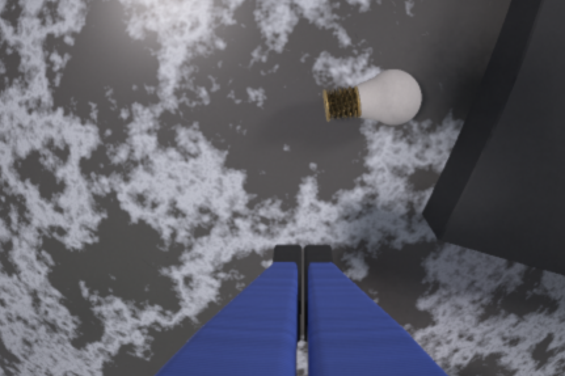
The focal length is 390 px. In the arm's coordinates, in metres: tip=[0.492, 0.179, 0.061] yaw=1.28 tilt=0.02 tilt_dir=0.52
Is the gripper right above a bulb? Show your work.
Bulb: pixel (376, 98)
Going straight down, the gripper lands at: (301, 188)
Gap right in the picture ~ 0.026 m
Gap up in the picture ~ 0.040 m
Picture right, in the arm's axes = (cos(yaw), sin(yaw)) = (cos(1.28), sin(1.28)) = (0.287, 0.958)
Picture up, in the arm's axes = (-sin(yaw), cos(yaw)) = (-0.958, 0.287)
Move = gap right * picture right + gap up * picture up = 0.026 * (0.287, 0.958) + 0.040 * (-0.958, 0.287) = (-0.031, 0.036) m
New position = tip + move = (0.492, 0.179) + (-0.031, 0.036) = (0.461, 0.215) m
Length of the move = sqrt((-0.031)**2 + 0.036**2) = 0.048 m
Lined up (within 0.02 m)? 0.048 >= 0.02, so no
